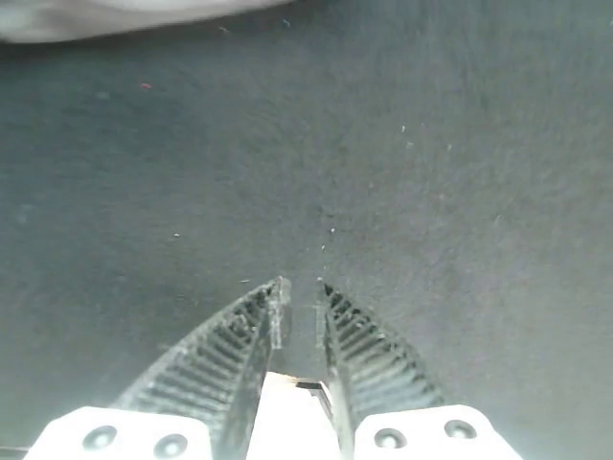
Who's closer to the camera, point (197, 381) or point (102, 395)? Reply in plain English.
The nearer to the camera, of point (197, 381) and point (102, 395), is point (197, 381).
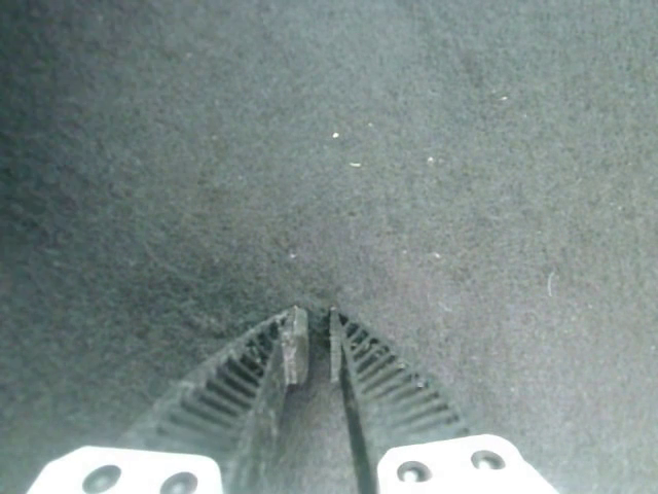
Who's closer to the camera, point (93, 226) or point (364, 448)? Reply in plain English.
The nearer to the camera, of point (93, 226) and point (364, 448), is point (364, 448).
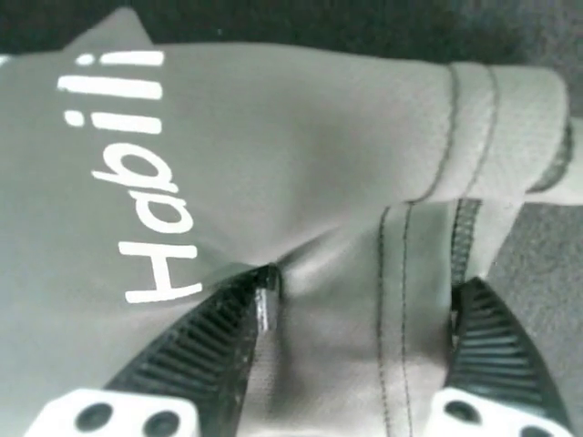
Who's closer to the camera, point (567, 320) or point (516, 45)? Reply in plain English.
The nearer to the camera, of point (567, 320) and point (516, 45), is point (516, 45).
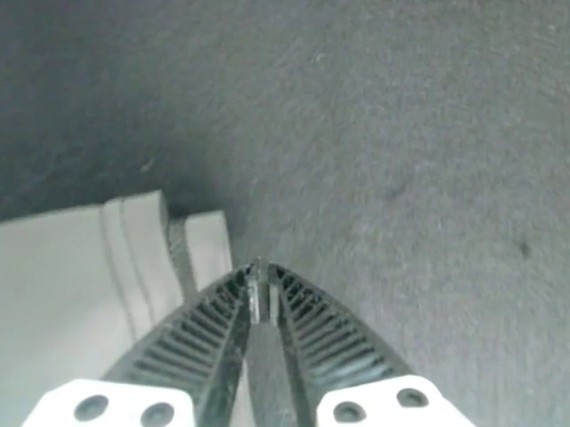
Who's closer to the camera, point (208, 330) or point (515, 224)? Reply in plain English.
The nearer to the camera, of point (208, 330) and point (515, 224), is point (208, 330).
